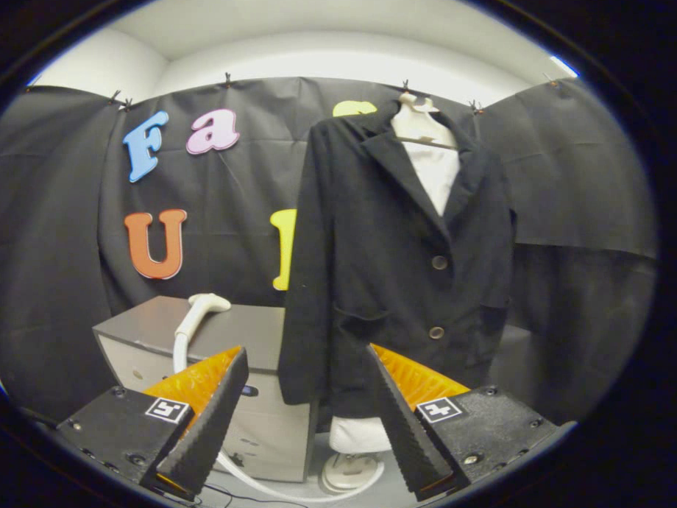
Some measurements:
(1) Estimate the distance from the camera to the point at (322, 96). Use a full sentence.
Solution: From where the picture was taken, the point at (322, 96) is about 758 mm away.
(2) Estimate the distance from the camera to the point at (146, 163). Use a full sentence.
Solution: From where the picture was taken, the point at (146, 163) is about 661 mm away.
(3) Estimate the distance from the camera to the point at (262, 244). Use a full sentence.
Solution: From where the picture was taken, the point at (262, 244) is about 779 mm away.
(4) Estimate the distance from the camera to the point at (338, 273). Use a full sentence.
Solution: From where the picture was taken, the point at (338, 273) is about 340 mm away.
